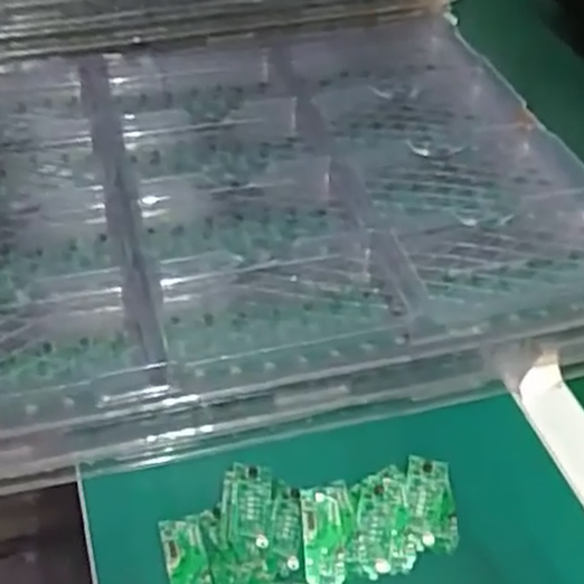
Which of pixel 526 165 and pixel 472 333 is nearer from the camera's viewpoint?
pixel 472 333

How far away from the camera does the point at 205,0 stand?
0.812m

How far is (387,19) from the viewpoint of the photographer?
2.952 feet

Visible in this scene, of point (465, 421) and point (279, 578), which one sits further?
point (465, 421)

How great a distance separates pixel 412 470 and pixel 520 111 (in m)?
0.356

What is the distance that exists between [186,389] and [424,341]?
15.9 cm

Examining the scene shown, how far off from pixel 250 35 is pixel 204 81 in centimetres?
11.8

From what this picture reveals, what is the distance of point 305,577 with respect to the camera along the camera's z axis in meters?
0.454

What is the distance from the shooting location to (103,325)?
1.747ft

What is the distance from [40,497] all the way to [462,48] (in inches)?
30.02

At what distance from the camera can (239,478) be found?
48.5 centimetres

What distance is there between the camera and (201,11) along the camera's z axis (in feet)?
2.688

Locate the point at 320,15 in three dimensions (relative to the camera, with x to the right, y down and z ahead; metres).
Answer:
(0.031, -0.301, 0.867)

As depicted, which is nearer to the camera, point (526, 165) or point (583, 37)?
point (526, 165)

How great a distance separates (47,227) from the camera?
59.7 cm

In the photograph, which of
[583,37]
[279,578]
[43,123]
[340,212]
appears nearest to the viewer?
[279,578]

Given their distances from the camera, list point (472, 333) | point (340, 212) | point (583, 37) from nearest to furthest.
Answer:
point (472, 333) → point (340, 212) → point (583, 37)

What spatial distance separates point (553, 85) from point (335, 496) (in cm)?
73.2

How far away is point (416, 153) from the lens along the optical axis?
0.677 m

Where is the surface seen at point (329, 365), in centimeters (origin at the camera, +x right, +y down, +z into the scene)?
(2.4, 4.8, 51.9)

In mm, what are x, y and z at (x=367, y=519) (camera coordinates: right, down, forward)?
(45, 136, 478)

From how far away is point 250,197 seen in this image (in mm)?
630

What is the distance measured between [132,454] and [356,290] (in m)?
0.190
